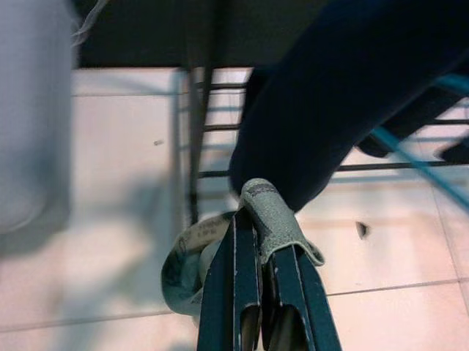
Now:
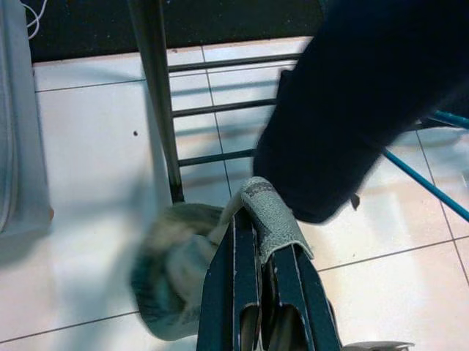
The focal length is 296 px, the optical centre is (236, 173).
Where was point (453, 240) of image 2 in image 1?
[458, 278]
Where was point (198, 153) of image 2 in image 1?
[217, 167]
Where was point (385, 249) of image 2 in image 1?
[389, 281]
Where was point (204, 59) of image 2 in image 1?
[227, 80]
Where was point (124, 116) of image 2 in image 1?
[148, 126]
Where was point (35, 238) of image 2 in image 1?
[51, 233]
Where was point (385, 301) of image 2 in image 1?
[386, 334]
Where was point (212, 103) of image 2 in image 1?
[233, 122]
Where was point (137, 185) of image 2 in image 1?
[154, 194]
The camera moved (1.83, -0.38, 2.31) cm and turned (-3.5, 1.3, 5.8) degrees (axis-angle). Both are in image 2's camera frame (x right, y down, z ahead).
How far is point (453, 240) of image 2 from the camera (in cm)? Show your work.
In image 1: (458, 278)
Lens distortion: small
With the camera's turn undone = (458, 278) rotated by (3.5, -1.3, -5.8) degrees = (452, 235)
Parallax in y = 235 − 240 = -5 px, too small to triangulate
Estimated depth ≈ 75.7 cm
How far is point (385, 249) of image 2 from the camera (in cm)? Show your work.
In image 1: (389, 281)
Lens distortion: small
With the camera's turn undone = (389, 281) rotated by (3.5, -1.3, -5.8) degrees = (387, 245)
Parallax in y = 245 − 249 = -4 px, too small to triangulate
Estimated depth ≈ 72.0 cm
